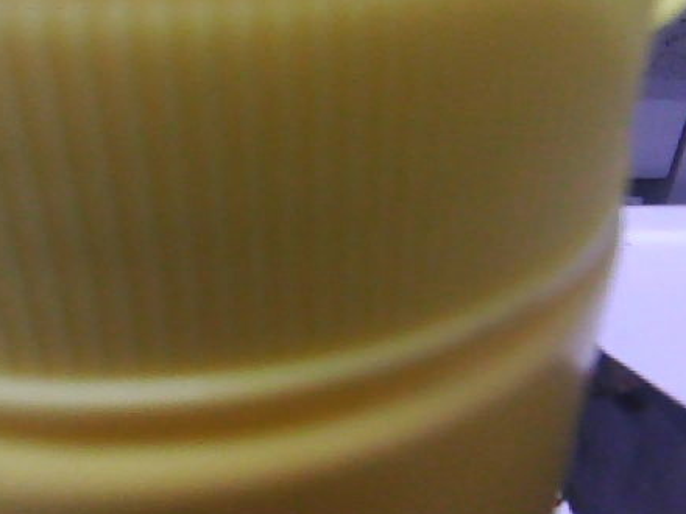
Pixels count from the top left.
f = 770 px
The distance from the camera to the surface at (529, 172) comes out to 169 millimetres.
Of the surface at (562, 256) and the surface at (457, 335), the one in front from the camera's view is the surface at (457, 335).
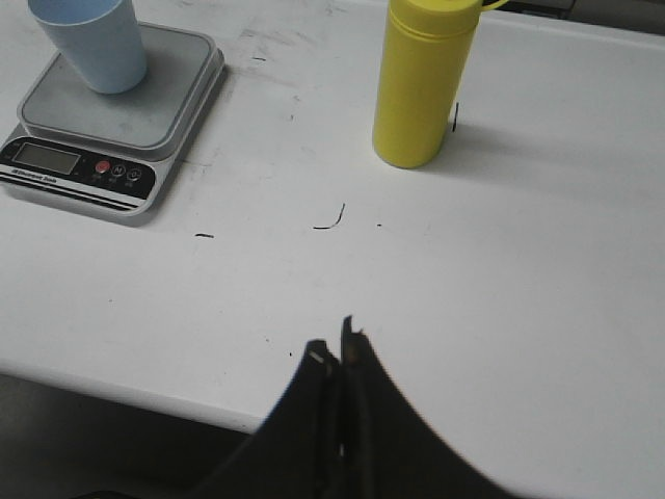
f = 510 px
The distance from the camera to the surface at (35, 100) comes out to 453 millimetres.
